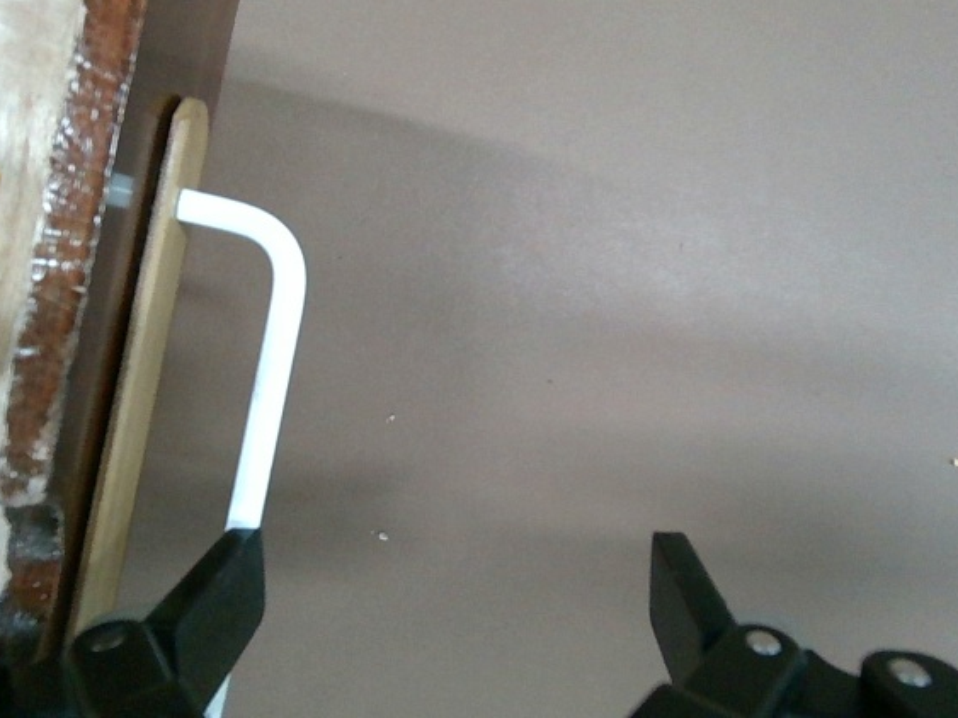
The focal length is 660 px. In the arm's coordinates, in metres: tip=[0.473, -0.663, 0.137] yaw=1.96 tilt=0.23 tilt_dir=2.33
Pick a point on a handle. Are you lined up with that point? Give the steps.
Handle: at (271, 361)
Where the gripper would land: (410, 451)
Error right in the picture ≈ -0.041 m
Error up in the picture ≈ 0.053 m
Picture right, in the arm's axes = (cos(yaw), sin(yaw)) = (cos(1.96), sin(1.96)) = (-0.379, 0.925)
Picture up, in the arm's axes = (-sin(yaw), cos(yaw)) = (-0.925, -0.379)
Move = error right · picture right + error up · picture up = -0.041 · (-0.379, 0.925) + 0.053 · (-0.925, -0.379) = (-0.033, -0.058) m
New position = tip + move = (0.473, -0.663) + (-0.033, -0.058) = (0.440, -0.721) m
Distance to move = √((-0.033)² + (-0.058)²) = 0.067 m
Lined up (within 0.02 m)? 0.067 ≥ 0.02, so no
